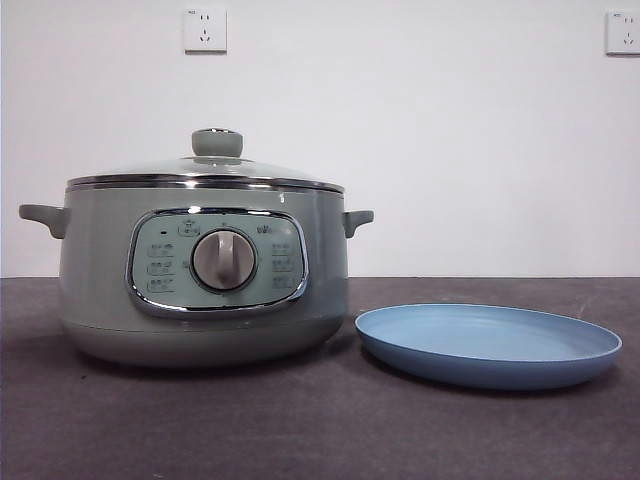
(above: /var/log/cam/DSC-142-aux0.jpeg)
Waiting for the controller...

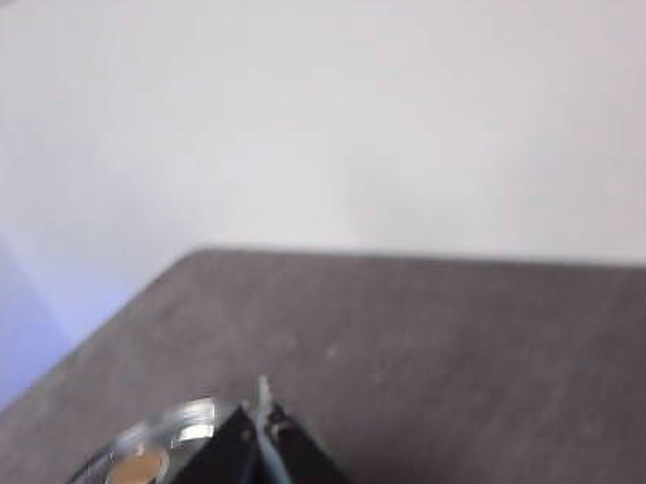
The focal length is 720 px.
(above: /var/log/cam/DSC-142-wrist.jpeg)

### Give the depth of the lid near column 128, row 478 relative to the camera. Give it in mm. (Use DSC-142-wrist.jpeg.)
484 mm from the camera.

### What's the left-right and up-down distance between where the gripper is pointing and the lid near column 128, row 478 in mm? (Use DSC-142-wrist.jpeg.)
Approximately 88 mm to the left and 226 mm down.

